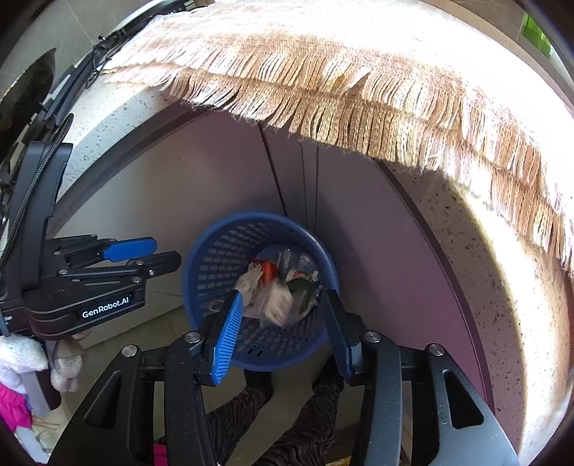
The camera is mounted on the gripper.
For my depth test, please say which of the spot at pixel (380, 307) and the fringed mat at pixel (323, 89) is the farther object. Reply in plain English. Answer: The spot at pixel (380, 307), I'd say.
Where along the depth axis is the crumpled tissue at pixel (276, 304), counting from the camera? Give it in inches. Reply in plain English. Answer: Looks like 17.4 inches.
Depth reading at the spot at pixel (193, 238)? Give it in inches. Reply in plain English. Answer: Maybe 15.8 inches.
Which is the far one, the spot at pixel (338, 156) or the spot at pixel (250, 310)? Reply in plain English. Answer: I think the spot at pixel (250, 310).
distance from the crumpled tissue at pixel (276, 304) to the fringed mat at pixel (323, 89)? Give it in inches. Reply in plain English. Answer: I get 16.3 inches.
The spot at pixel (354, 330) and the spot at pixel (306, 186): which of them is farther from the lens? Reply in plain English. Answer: The spot at pixel (306, 186), it's more distant.
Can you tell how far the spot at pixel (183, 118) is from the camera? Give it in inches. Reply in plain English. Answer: Estimated at 7.1 inches.
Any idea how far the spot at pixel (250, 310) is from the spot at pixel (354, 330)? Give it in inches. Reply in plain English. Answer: It's about 14.8 inches.
